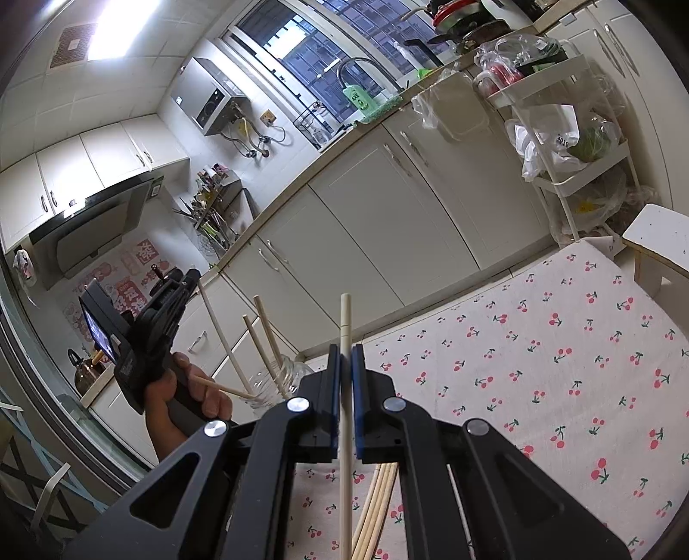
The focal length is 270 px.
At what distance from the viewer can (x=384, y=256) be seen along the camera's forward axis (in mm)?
1093

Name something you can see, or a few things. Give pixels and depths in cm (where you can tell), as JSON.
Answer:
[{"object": "glass jar", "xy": [297, 372]}, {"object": "pale chopstick", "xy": [345, 318]}, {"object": "cherry-print cloth", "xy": [560, 366], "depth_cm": 15.6}, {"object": "white stool", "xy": [659, 241]}]

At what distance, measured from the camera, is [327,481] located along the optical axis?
0.739 ft

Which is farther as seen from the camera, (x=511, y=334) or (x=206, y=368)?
(x=206, y=368)

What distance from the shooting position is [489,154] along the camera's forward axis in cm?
68.3

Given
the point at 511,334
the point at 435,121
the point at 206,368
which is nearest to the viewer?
the point at 511,334

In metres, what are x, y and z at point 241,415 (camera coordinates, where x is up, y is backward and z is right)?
(-0.602, -1.092, -0.501)

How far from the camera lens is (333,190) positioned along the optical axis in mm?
993

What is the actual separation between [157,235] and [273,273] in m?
1.128

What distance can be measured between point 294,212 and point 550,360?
1.102m

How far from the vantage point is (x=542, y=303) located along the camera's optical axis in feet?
0.705

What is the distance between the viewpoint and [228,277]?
1.463m

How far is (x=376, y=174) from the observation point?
89.2cm

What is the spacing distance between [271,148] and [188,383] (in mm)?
1617

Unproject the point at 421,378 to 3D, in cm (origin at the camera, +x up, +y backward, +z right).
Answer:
(-9.7, -27.0, 8.2)

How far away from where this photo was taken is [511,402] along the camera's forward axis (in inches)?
6.74

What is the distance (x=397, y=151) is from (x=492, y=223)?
420 mm

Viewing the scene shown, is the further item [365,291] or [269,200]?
[269,200]
